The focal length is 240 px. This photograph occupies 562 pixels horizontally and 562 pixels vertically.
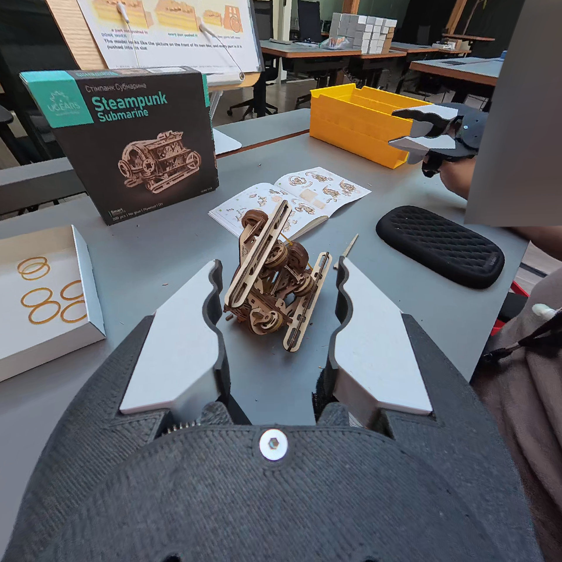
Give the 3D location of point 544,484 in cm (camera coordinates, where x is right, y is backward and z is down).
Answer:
(18.9, -17.0, 14.6)

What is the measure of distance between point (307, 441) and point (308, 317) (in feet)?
0.652

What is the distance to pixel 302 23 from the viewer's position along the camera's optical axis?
2.909 meters

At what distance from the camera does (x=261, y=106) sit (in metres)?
2.385

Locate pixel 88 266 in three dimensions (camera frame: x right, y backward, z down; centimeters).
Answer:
(-23.6, -29.0, -1.8)

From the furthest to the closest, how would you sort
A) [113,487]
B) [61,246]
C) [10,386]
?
[61,246], [10,386], [113,487]

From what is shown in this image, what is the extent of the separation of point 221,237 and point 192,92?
0.197 metres

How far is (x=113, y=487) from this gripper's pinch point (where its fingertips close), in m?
0.125

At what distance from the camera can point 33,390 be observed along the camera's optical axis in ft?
0.677

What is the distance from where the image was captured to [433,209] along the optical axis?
463 mm

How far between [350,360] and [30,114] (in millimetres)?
1415

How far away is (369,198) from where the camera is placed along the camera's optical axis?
1.541ft

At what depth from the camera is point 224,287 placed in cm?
29.8

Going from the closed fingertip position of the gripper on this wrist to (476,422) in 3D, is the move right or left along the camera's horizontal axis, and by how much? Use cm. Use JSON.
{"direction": "right", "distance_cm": 4.8}

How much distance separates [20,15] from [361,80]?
409.6 centimetres

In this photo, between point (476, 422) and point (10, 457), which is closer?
point (476, 422)

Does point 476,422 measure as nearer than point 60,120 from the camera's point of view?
Yes

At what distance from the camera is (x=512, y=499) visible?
45 mm

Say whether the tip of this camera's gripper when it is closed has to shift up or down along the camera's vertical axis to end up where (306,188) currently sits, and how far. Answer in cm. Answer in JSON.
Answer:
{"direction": "up", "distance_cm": 16.5}

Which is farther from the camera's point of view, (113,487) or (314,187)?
(314,187)

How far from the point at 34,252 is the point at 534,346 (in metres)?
0.566

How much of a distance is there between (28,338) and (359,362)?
323mm

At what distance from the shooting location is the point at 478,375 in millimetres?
263

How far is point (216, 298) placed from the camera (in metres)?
0.105

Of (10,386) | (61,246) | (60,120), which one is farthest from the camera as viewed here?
(61,246)

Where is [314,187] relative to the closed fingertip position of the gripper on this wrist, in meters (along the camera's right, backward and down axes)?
(0.066, -0.308, -0.169)

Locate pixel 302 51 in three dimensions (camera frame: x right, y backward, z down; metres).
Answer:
(0.179, -1.959, -1.908)
